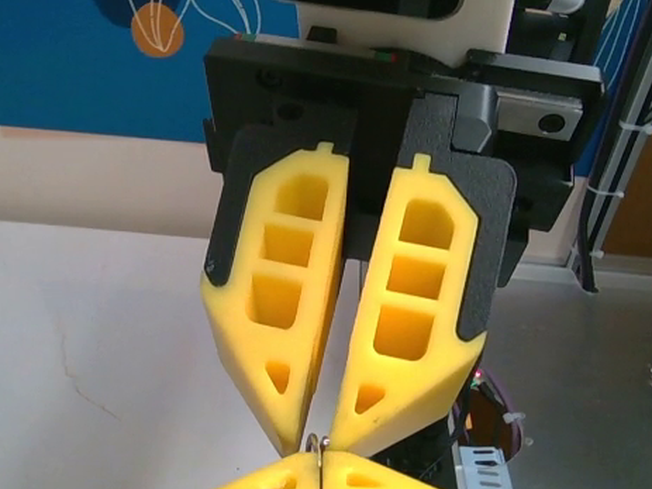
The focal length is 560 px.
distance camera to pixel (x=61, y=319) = 0.60 meters.
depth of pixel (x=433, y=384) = 0.11 meters.
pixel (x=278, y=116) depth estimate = 0.13 meters.
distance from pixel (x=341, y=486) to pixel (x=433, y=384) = 0.04 meters.
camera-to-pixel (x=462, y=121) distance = 0.13 meters.
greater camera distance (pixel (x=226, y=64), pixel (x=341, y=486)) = Pixel (x=226, y=64).
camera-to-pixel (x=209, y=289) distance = 0.11 meters.
